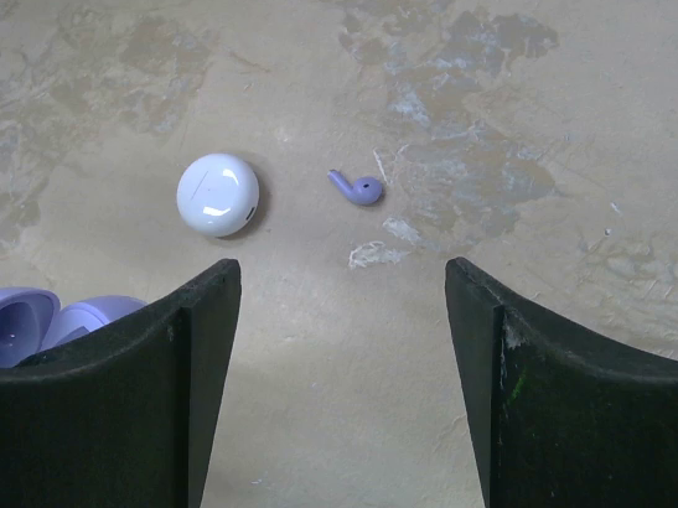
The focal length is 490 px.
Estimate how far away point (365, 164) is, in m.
0.282
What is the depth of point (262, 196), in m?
0.293
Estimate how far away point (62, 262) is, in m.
0.317
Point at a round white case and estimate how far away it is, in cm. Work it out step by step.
Location: (218, 195)
Endpoints: (218, 154), (218, 237)
Apparent size = 237 - 154 = 83 px
Physical size ≈ 4.8 cm
Depth = focal length * physical size / apparent size = 490 * 4.8 / 83 = 28.3 cm
